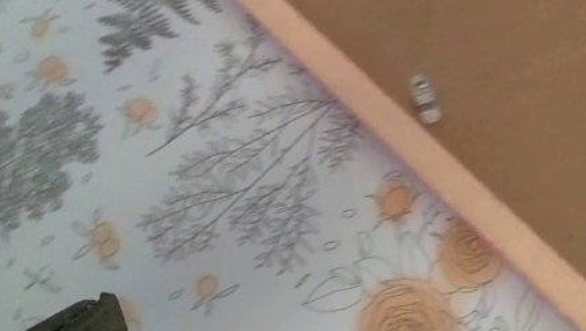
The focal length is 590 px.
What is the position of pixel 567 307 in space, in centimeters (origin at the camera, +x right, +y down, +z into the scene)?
(9.8, 5.1, 20.1)

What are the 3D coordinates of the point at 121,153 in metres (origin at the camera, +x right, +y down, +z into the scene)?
(-0.080, -0.006, 0.295)

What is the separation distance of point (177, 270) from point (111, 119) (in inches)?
3.29

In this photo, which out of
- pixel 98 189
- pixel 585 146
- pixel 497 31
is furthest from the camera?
pixel 98 189

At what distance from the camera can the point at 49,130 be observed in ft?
1.019

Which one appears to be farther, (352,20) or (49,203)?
(49,203)

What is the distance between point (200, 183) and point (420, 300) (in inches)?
4.41

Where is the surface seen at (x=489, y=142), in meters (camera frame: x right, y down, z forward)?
(0.081, -0.009, 0.234)

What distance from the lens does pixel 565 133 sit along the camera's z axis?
0.740 feet

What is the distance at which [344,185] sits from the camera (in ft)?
0.846

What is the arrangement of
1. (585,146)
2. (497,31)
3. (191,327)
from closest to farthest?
(585,146)
(497,31)
(191,327)

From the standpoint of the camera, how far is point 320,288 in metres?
0.251

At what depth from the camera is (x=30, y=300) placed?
290mm

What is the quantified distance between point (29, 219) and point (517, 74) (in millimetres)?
236

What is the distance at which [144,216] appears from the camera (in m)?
0.283

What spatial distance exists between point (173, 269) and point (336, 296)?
7.4cm

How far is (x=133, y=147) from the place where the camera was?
11.57 inches

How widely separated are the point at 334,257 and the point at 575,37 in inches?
5.50

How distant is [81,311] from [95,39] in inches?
9.79

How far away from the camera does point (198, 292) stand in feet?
0.876

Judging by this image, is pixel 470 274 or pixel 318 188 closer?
pixel 470 274

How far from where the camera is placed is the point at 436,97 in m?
0.245
